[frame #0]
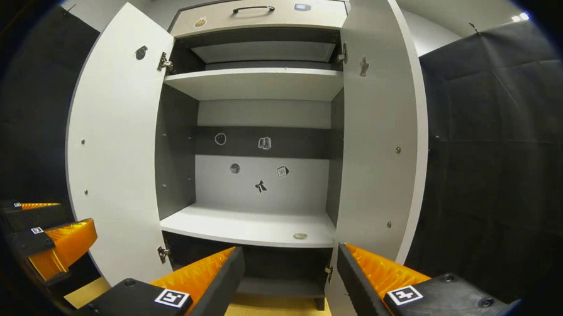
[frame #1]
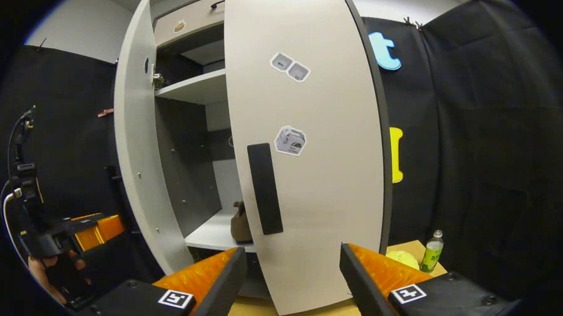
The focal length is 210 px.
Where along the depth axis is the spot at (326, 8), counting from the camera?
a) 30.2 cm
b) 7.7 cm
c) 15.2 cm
a
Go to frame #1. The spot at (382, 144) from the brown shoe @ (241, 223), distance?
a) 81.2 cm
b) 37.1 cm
b
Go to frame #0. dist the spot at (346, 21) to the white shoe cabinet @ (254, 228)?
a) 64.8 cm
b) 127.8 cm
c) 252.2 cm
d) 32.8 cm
a
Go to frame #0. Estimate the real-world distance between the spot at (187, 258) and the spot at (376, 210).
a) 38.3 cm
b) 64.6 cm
b
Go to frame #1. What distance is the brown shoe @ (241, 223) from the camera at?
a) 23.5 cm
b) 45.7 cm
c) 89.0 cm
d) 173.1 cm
b
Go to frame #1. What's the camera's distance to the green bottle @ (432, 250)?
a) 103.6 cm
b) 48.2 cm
b
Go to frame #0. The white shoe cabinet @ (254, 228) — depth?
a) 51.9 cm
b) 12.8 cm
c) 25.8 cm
a
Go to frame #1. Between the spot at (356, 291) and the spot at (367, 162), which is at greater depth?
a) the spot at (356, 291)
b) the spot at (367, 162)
b
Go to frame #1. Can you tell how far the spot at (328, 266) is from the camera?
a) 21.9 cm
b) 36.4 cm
b
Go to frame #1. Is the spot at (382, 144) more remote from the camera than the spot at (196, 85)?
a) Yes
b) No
b
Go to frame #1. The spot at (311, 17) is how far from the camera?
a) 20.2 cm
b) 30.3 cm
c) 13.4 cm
b
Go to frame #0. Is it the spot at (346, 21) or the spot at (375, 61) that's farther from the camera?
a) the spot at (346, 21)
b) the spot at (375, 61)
a
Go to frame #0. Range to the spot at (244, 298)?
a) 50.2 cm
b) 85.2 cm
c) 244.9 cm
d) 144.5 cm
a
